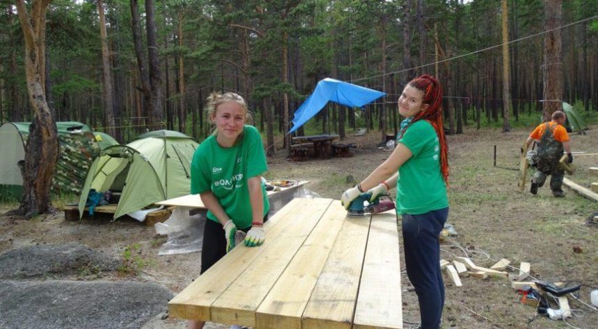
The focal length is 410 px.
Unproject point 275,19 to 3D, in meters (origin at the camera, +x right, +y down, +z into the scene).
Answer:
(-0.92, -5.74, 16.14)

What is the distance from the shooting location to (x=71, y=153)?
9.04 m

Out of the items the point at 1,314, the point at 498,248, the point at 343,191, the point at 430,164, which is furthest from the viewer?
the point at 343,191

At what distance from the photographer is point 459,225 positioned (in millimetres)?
5805

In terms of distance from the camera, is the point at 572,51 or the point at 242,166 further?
the point at 572,51

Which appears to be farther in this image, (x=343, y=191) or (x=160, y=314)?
(x=343, y=191)

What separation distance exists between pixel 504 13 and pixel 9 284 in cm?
2015

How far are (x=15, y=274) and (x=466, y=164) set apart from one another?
1093 centimetres

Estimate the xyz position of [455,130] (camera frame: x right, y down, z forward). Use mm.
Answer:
(9745, -2139, 25344)

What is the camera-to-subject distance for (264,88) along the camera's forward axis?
52.7ft

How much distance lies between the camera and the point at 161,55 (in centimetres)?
1741

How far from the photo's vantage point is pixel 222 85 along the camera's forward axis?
101ft

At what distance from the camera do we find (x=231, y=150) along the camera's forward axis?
2.26 metres

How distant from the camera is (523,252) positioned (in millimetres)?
4656

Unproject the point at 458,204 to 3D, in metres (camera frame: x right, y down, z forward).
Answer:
(2.77, 0.69, 7.08)

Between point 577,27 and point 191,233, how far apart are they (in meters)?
39.3

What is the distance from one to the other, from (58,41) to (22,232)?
8.83m

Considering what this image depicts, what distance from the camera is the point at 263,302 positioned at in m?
1.47

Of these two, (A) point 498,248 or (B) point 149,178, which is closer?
(A) point 498,248

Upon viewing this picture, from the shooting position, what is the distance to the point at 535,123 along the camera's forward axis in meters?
24.2

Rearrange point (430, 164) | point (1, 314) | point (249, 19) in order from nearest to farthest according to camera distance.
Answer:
1. point (430, 164)
2. point (1, 314)
3. point (249, 19)

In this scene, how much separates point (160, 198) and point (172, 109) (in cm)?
2665

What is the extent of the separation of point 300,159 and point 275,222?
13.2 m
